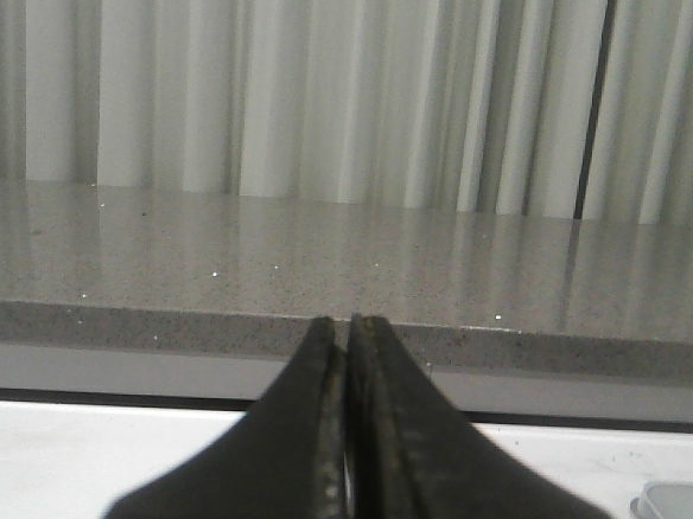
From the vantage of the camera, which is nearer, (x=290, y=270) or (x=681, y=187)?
(x=290, y=270)

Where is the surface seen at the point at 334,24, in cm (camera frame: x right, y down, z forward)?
(-2.3, -43.8, 106.3)

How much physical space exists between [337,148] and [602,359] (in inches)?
27.71

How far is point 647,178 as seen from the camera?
1.147 metres

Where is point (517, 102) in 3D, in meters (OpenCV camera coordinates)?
(0.327, -0.300, 1.096)

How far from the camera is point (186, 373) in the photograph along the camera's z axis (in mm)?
555

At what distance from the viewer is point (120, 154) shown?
1.115m

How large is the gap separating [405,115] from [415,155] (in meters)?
0.080

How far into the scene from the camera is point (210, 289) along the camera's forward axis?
0.591m

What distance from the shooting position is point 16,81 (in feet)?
3.586

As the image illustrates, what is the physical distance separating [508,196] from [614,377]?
0.654 meters

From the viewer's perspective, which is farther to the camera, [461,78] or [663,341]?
[461,78]

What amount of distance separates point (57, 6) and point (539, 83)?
2.949 ft

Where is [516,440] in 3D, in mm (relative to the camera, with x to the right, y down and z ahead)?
(156, 165, 544)

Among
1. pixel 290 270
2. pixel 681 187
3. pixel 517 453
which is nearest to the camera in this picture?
pixel 517 453

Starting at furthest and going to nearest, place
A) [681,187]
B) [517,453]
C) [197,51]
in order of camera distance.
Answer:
[681,187] > [197,51] > [517,453]

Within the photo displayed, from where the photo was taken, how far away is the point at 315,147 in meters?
1.150

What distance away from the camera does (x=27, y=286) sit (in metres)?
0.565

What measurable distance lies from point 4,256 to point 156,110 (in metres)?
0.543

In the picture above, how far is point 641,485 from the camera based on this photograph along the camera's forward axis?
0.490m

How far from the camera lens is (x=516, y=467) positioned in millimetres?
70

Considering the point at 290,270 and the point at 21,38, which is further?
the point at 21,38

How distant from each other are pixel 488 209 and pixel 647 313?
594 millimetres
